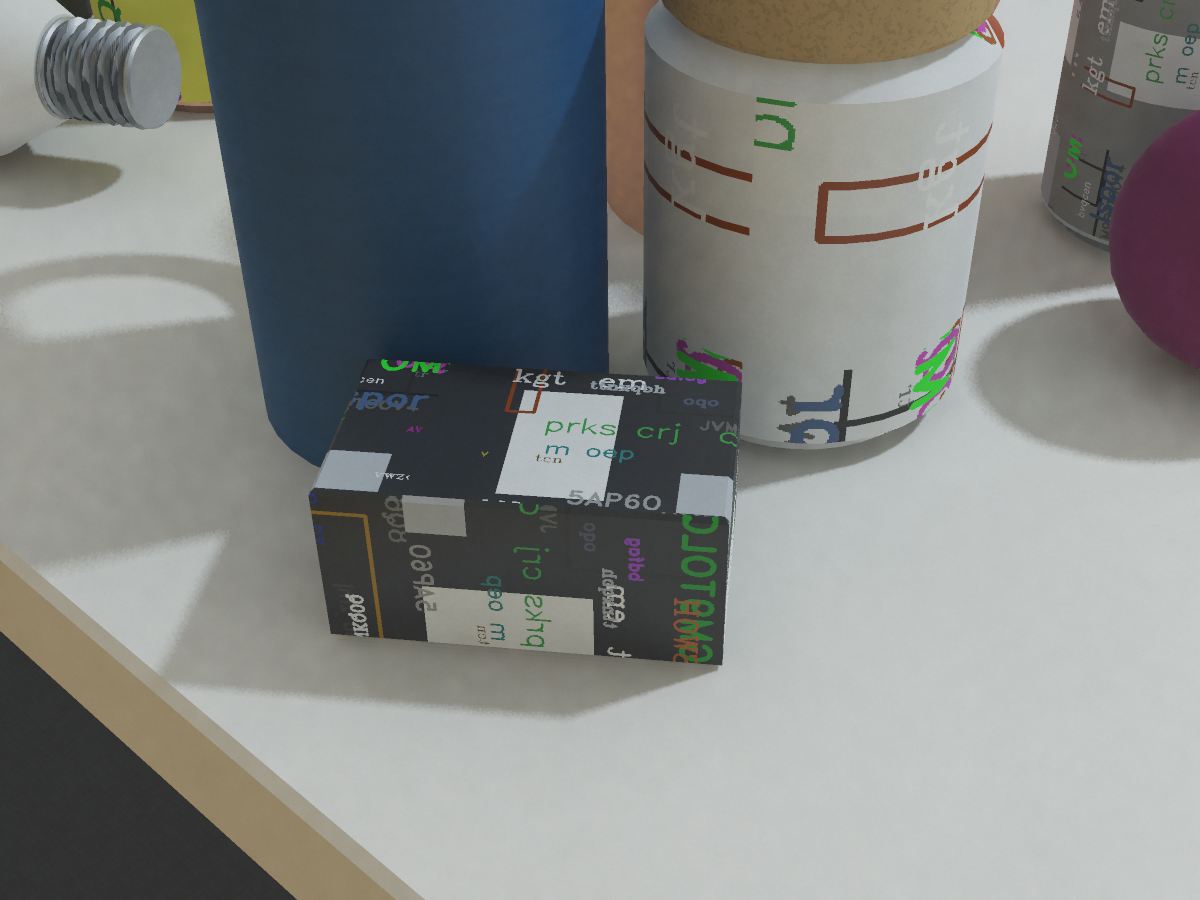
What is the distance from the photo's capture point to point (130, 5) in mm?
414

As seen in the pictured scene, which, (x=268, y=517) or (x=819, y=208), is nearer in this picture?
(x=819, y=208)

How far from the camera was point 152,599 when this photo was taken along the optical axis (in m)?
0.28

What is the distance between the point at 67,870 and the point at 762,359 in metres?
0.96

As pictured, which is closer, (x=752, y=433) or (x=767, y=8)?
(x=767, y=8)

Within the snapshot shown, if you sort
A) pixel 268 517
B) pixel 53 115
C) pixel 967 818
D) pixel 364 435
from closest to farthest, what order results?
pixel 967 818 → pixel 364 435 → pixel 268 517 → pixel 53 115

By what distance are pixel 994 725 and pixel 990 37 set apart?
0.12 m

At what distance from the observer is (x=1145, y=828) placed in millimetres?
232

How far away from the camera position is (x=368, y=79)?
0.25 meters

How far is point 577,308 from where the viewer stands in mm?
293

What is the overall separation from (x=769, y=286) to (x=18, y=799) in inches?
40.56

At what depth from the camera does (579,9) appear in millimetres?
260

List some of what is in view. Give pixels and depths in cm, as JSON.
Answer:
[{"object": "box", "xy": [531, 510], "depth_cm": 24.3}]

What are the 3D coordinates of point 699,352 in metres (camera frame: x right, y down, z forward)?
(0.019, -0.019, 0.296)

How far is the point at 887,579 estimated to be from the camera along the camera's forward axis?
0.28 m

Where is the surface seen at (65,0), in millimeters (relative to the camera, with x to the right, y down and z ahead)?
(-164, -138, 475)

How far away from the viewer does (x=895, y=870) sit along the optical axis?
0.743 feet

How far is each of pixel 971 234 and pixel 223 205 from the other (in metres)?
0.19
